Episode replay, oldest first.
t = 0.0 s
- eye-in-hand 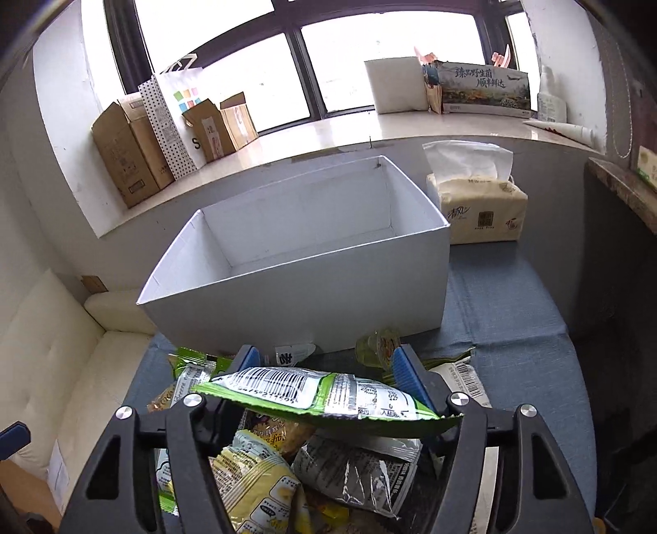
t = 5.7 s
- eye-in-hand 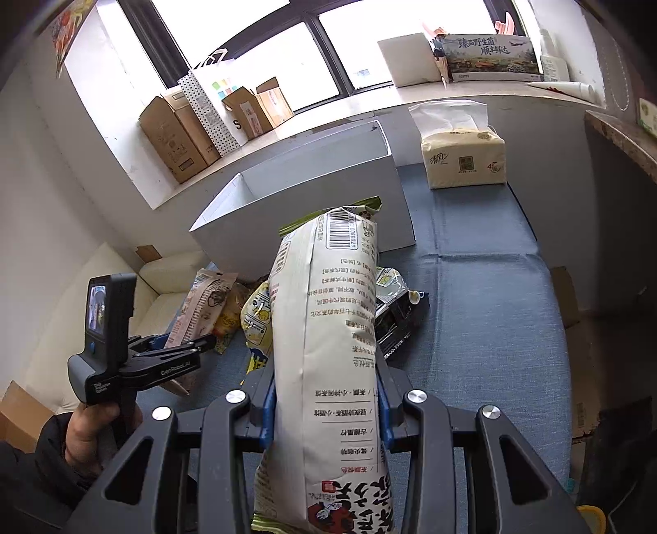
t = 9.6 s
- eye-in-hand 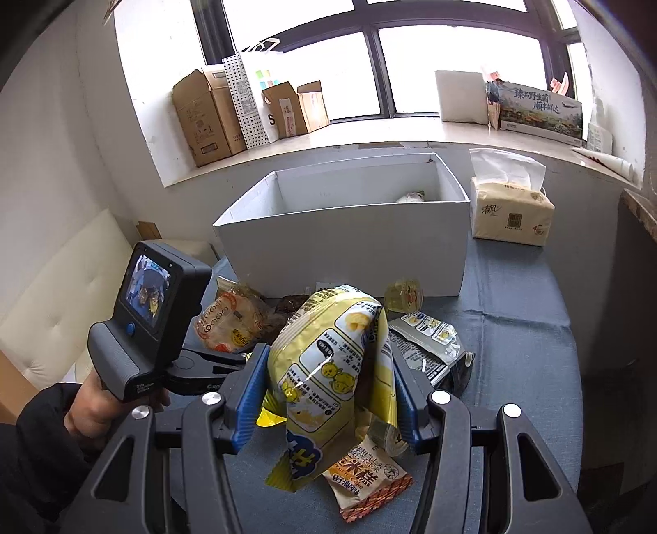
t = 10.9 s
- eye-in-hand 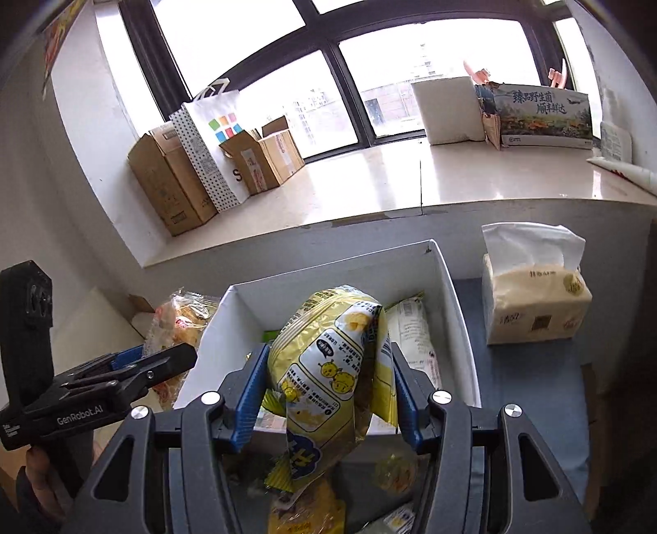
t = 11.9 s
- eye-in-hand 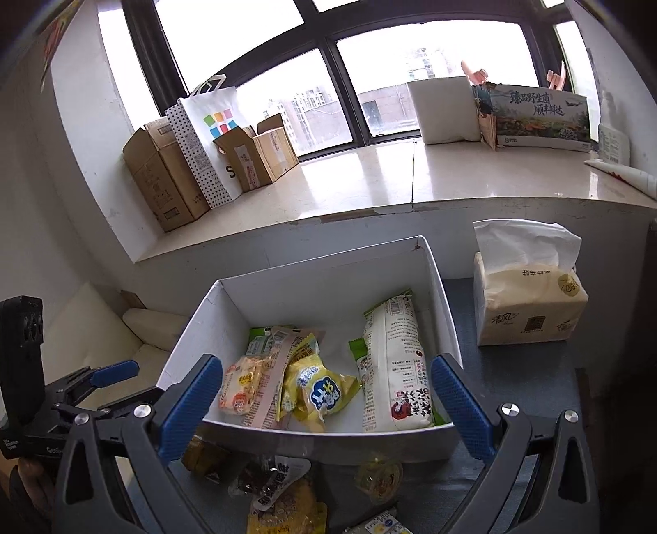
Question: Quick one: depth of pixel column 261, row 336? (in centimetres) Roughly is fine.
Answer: 38

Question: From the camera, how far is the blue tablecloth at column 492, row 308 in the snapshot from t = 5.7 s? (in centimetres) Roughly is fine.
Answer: 20

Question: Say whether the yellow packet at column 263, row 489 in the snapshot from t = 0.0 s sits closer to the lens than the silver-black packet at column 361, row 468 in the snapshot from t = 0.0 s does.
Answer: yep

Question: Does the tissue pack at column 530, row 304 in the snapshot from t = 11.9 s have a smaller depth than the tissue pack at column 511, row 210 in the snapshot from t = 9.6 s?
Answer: yep

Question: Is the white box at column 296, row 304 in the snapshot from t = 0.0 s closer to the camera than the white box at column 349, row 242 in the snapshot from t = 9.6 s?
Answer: yep

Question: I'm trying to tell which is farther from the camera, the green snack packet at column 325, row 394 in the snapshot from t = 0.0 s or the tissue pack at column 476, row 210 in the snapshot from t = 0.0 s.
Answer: tissue pack

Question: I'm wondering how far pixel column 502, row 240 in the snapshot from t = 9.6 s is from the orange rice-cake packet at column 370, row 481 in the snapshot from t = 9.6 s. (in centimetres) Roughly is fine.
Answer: 37

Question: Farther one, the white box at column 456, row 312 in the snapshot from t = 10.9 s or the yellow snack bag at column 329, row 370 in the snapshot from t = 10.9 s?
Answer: white box

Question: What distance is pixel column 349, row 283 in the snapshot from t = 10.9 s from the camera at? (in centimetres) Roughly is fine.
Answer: 32

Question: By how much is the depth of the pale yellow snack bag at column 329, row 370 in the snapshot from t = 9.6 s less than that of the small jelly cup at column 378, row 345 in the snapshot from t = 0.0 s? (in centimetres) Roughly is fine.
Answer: 12

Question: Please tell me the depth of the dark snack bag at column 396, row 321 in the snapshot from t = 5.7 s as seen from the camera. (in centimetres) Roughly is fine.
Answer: 19

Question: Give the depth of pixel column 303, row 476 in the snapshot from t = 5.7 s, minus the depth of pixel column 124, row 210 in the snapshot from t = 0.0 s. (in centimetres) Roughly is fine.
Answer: -65

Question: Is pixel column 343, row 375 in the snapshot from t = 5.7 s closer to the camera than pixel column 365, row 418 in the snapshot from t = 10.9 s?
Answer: yep

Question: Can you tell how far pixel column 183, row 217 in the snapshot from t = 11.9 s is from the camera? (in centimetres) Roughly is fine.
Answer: 75

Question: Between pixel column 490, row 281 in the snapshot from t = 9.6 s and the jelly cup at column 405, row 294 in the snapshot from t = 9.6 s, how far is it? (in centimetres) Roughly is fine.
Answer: 13

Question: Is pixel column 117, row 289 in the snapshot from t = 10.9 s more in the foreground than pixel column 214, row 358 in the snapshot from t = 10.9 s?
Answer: nope

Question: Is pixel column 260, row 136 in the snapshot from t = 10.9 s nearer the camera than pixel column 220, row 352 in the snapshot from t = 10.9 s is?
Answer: nope

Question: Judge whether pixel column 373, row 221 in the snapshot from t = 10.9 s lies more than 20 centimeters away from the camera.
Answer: yep

